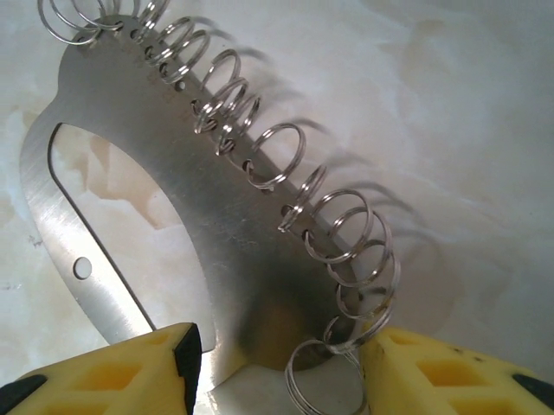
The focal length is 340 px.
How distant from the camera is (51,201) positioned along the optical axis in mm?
129

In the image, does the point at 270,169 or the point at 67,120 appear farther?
the point at 67,120

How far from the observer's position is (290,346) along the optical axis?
10.3cm

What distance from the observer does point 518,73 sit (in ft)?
0.323

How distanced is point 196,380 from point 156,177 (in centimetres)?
6.8

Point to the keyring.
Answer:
(276, 157)

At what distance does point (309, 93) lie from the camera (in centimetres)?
11.2

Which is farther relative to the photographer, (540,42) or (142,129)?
(142,129)

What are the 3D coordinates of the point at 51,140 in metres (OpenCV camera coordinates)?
(-0.089, -0.028, 0.133)

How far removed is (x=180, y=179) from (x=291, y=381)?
0.245 ft

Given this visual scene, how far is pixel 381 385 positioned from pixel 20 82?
173 millimetres

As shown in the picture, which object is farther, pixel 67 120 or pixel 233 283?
pixel 67 120

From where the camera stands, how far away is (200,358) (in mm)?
94

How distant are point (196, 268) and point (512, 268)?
93mm

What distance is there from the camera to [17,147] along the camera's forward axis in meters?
0.136

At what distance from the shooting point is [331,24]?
0.372 ft

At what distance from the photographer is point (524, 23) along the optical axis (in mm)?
100

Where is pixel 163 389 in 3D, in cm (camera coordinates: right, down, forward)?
(-2.3, 3.5, 6.7)
